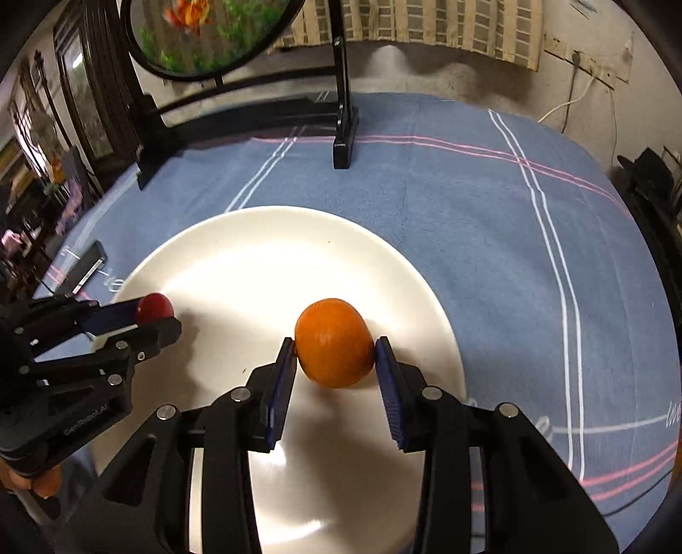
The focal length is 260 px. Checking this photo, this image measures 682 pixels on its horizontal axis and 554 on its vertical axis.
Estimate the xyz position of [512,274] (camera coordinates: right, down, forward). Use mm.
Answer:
(129, -3, 163)

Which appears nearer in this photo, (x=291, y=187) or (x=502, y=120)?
(x=291, y=187)

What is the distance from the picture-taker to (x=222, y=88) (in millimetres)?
262

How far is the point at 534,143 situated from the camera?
258mm

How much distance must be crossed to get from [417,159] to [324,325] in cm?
22.7

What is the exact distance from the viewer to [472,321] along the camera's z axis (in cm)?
15.1

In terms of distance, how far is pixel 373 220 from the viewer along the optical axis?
0.21m

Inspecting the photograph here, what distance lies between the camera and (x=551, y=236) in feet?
0.57

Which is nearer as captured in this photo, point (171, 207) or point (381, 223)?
point (381, 223)

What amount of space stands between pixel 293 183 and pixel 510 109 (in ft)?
2.90

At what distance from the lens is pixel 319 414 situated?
131 millimetres

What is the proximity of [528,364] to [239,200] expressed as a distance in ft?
0.96

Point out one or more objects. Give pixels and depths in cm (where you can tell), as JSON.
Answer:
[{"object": "blue striped cloth", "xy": [469, 222], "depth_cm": 19.6}, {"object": "oval mirror", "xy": [209, 33]}]

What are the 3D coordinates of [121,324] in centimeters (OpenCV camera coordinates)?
(-13.9, 3.0, 12.5)

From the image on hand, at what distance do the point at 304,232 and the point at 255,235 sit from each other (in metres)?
0.04

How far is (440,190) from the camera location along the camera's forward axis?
0.726 feet

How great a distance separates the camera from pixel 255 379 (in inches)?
3.34

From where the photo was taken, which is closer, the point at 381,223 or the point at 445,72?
the point at 381,223
